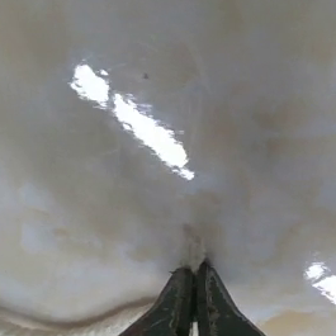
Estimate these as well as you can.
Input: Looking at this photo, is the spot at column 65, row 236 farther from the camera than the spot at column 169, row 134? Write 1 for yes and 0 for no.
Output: 1
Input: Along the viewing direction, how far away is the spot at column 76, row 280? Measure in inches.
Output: The depth is 6.3 inches.
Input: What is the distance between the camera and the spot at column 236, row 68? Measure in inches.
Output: Roughly 4.3 inches.
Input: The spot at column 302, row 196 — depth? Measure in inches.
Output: Its depth is about 4.9 inches.
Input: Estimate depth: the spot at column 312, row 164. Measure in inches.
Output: 4.6 inches, roughly.
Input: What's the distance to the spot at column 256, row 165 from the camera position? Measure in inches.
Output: Somewhere near 4.8 inches.
